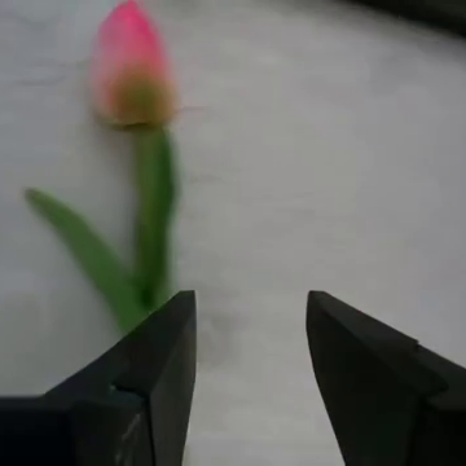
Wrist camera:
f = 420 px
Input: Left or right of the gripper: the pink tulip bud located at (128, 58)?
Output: left
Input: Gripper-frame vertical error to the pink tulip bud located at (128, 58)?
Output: 2.5 in up
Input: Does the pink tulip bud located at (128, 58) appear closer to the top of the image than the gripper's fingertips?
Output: yes
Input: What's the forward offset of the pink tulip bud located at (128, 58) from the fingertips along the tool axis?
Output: 3.0 in
